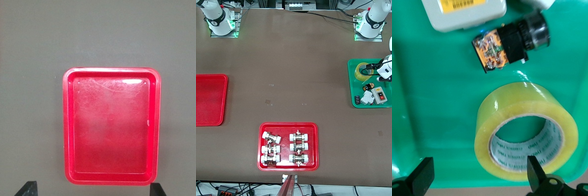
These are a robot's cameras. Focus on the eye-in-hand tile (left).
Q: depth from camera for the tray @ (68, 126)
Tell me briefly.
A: I'd estimate 0.538 m.
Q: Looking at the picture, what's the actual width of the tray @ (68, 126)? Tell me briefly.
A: Approximately 0.267 m.
